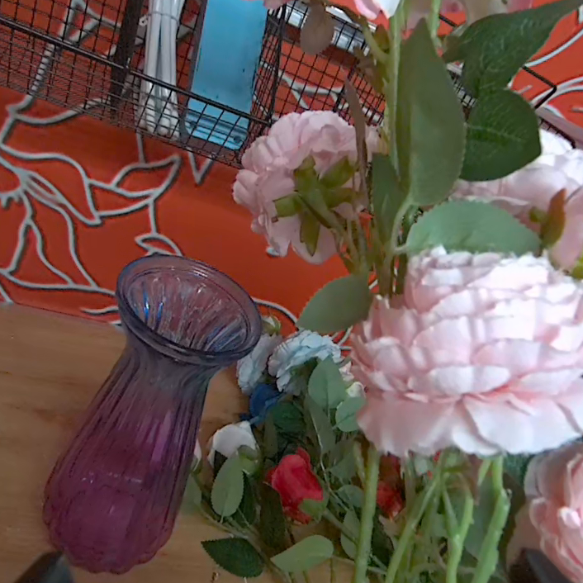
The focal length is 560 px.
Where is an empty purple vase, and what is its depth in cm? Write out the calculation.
Location: (134, 436)
Opposite edges: (95, 572), (205, 264)
Size in the image = sqrt((205 - 95)^2 + (572 - 264)^2) = 327 px
Actual size ≈ 23.2 cm
Distance = focal length * actual size / size in the image = 560 * 23.2 / 327 = 39.7 cm
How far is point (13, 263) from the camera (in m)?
0.620
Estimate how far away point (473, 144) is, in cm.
18.7
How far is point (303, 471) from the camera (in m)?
0.506
